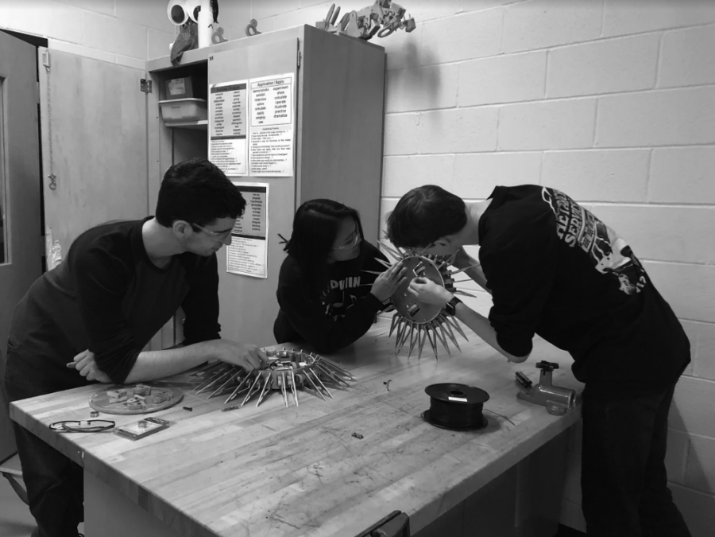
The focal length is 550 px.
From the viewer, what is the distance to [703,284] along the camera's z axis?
193cm

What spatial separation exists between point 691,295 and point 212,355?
164 cm

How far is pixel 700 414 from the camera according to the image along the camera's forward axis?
199 cm

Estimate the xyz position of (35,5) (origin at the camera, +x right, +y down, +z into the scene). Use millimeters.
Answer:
(-1729, -1412, 2975)

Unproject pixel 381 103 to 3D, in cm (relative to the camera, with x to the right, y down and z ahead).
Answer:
(12, -80, 270)

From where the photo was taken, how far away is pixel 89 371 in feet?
4.57

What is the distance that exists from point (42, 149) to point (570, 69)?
249cm

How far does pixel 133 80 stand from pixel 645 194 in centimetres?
265

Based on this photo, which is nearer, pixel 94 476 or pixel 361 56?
pixel 94 476

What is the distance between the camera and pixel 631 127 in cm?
203

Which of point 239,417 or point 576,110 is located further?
point 576,110

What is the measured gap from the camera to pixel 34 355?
1.50 m

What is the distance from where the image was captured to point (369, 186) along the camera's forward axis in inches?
106

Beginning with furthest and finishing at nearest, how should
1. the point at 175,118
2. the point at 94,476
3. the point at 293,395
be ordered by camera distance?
the point at 175,118 > the point at 293,395 > the point at 94,476

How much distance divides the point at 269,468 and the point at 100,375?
622 mm

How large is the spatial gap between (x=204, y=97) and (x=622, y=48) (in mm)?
2113

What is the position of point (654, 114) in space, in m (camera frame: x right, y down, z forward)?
(1.06, -0.55, 1.98)

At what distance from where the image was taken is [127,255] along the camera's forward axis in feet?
4.75

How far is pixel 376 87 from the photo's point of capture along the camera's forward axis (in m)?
2.66

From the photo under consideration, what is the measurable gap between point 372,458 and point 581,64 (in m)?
1.76

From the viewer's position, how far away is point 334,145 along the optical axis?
8.23ft

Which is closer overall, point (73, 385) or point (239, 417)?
point (239, 417)

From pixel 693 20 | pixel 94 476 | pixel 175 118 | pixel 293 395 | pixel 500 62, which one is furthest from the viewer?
pixel 175 118
